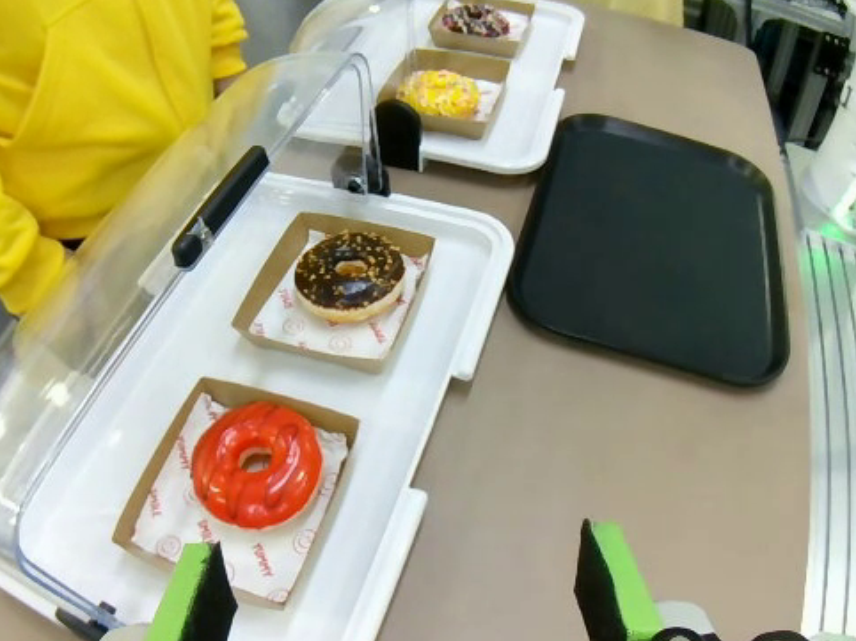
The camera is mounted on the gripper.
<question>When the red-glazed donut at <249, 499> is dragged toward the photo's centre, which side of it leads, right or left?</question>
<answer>right</answer>
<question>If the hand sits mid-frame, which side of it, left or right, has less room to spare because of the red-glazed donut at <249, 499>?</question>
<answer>left</answer>
